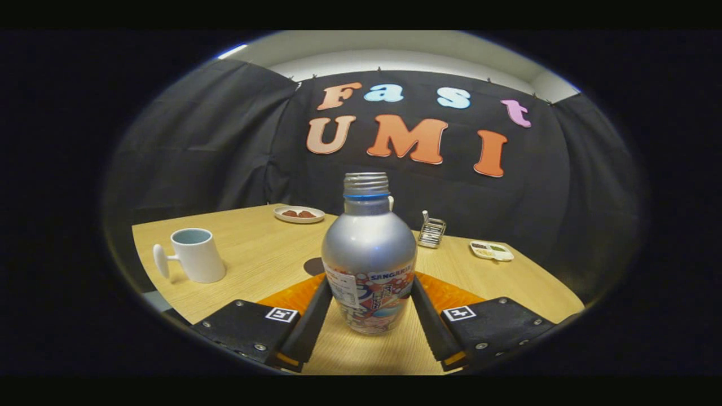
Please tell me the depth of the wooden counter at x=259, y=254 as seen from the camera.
I'd estimate 14.4 inches.
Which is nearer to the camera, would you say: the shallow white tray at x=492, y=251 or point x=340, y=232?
Looks like point x=340, y=232.
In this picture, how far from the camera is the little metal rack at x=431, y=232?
About 23.7 inches from the camera.
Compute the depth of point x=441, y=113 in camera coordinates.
28.7 inches or so.
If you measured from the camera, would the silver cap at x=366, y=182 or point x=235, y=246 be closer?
The silver cap at x=366, y=182 is nearer the lens.
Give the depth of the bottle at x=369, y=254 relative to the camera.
Around 3.9 inches.
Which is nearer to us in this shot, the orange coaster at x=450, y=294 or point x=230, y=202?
The orange coaster at x=450, y=294 is nearer.
